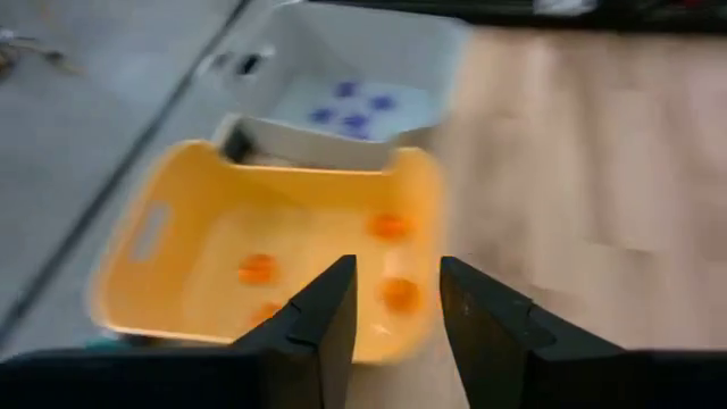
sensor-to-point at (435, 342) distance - 260 millimeters
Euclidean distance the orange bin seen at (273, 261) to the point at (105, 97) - 1953 millimeters
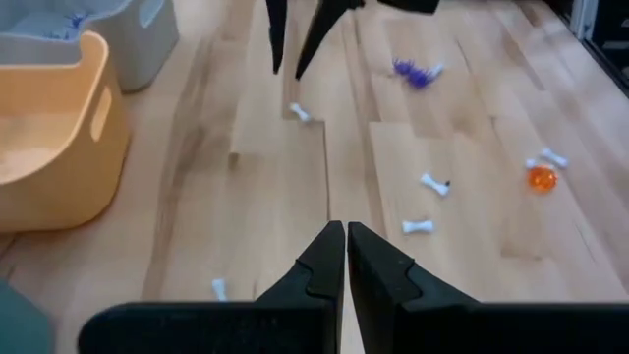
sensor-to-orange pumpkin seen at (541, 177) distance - 287 millimeters
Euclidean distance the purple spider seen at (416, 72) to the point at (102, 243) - 344 millimeters
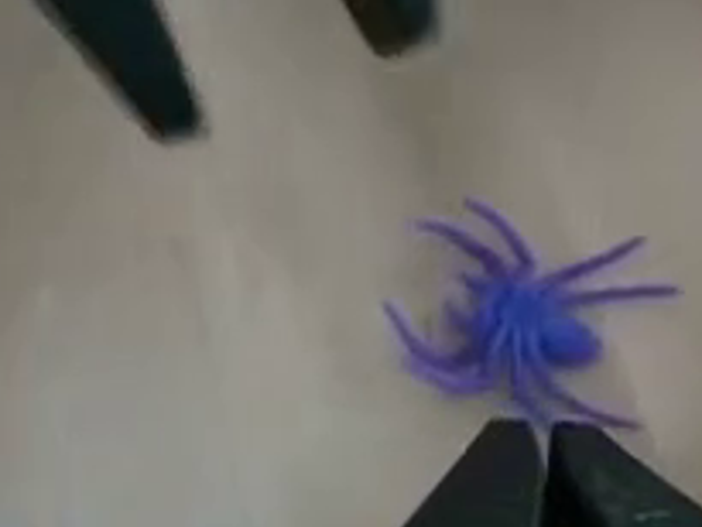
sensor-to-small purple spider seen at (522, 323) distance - 137 millimeters
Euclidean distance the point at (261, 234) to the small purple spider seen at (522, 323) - 34 millimeters
